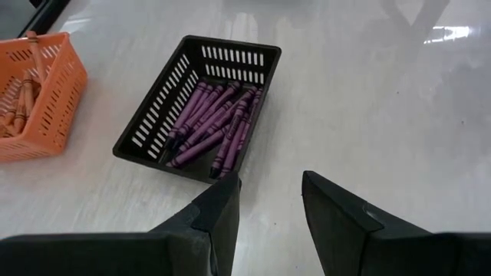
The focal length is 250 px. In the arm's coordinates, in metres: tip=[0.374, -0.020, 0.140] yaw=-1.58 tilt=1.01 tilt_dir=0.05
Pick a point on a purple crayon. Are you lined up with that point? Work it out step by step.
Purple crayon: at (202, 85)
Where the gripper would land if lowered vertically: (274, 253)
Gap right in the image ≈ -0.075 m
Gap up in the image ≈ 0.182 m
Image right, in the arm's axes = (cos(yaw), sin(yaw)) = (cos(-1.58), sin(-1.58)) = (-0.009, -1.000)
Image up, in the arm's axes = (-sin(yaw), cos(yaw)) = (1.000, -0.009)
Move = gap right * image right + gap up * image up = -0.075 * (-0.009, -1.000) + 0.182 * (1.000, -0.009) = (0.183, 0.073) m
New position = tip + move = (0.374, -0.020) + (0.183, 0.073) = (0.557, 0.053) m
Length of the move = sqrt(0.183^2 + 0.073^2) = 0.197 m
Lined up (within 0.02 m)? 0.197 >= 0.02, so no
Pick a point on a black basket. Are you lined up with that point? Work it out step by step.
Black basket: at (215, 60)
Where the gripper would land if lowered vertically: (274, 253)
Gap right in the image ≈ -0.056 m
Gap up in the image ≈ 0.201 m
Image right, in the arm's axes = (cos(yaw), sin(yaw)) = (cos(-1.58), sin(-1.58)) = (-0.009, -1.000)
Image up, in the arm's axes = (-sin(yaw), cos(yaw)) = (1.000, -0.009)
Move = gap right * image right + gap up * image up = -0.056 * (-0.009, -1.000) + 0.201 * (1.000, -0.009) = (0.202, 0.054) m
New position = tip + move = (0.374, -0.020) + (0.202, 0.054) = (0.576, 0.034) m
Length of the move = sqrt(0.202^2 + 0.054^2) = 0.209 m
Lined up (within 0.02 m)? 0.209 >= 0.02, so no
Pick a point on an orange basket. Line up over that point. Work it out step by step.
Orange basket: at (40, 142)
Where the gripper would land if lowered vertically: (274, 253)
Gap right in the image ≈ -0.231 m
Gap up in the image ≈ 0.099 m
Image right, in the arm's axes = (cos(yaw), sin(yaw)) = (cos(-1.58), sin(-1.58)) = (-0.009, -1.000)
Image up, in the arm's axes = (-sin(yaw), cos(yaw)) = (1.000, -0.009)
Move = gap right * image right + gap up * image up = -0.231 * (-0.009, -1.000) + 0.099 * (1.000, -0.009) = (0.101, 0.230) m
New position = tip + move = (0.374, -0.020) + (0.101, 0.230) = (0.475, 0.210) m
Length of the move = sqrt(0.101^2 + 0.230^2) = 0.251 m
Lined up already (within 0.02 m)? 0.251 >= 0.02, so no
